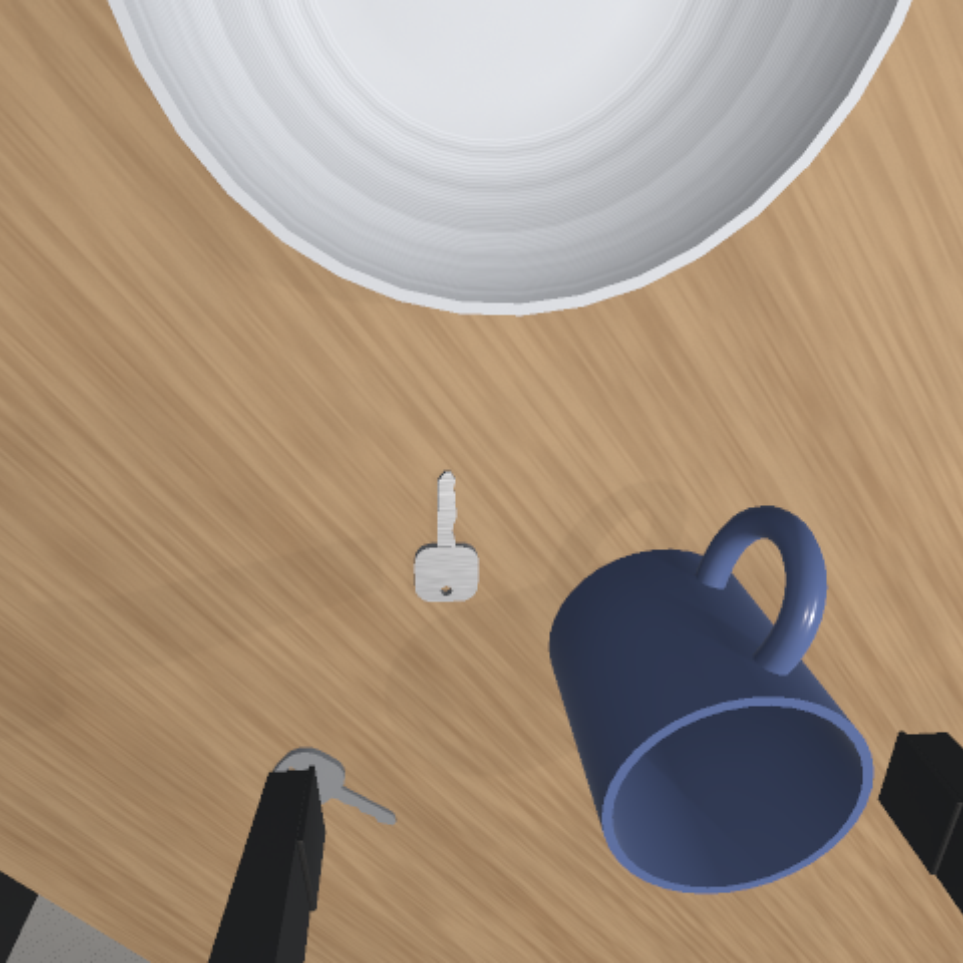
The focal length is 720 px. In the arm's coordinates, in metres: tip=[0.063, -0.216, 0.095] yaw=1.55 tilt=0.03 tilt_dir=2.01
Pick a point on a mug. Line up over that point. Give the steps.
Mug: pixel (687, 665)
Where the gripper would land: (506, 491)
Error right in the picture ≈ 0.043 m
Error up in the picture ≈ -0.029 m
Picture right, in the arm's axes = (cos(yaw), sin(yaw)) = (cos(1.55), sin(1.55)) = (0.021, 1.000)
Picture up, in the arm's axes = (-sin(yaw), cos(yaw)) = (-1.000, 0.021)
Move = error right × picture right + error up × picture up = 0.043 × (0.021, 1.000) + (-0.029) × (-1.000, 0.021) = (0.030, 0.042) m
Target = tip + move = (0.063, -0.216) + (0.030, 0.042) = (0.093, -0.174) m
Length of the move = √(0.030² + 0.042²) = 0.052 m
Lined up before moving (within 0.02 m)? 0.052 ≥ 0.02, so no
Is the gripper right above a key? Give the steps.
Key: pixel (446, 554)
Where the gripper would land: (506, 491)
Error right in the picture ≈ -0.022 m
Error up in the picture ≈ -0.020 m
Picture right, in the arm's axes = (cos(yaw), sin(yaw)) = (cos(1.55), sin(1.55)) = (0.021, 1.000)
Picture up, in the arm's axes = (-sin(yaw), cos(yaw)) = (-1.000, 0.021)
Move = error right × picture right + error up × picture up = -0.022 × (0.021, 1.000) + (-0.020) × (-1.000, 0.021) = (0.020, -0.022) m
Target = tip + move = (0.063, -0.216) + (0.020, -0.022) = (0.083, -0.238) m
Length of the move = √(0.020² + (-0.022)²) = 0.030 m
Lined up (within 0.02 m)? 0.030 ≥ 0.02, so no
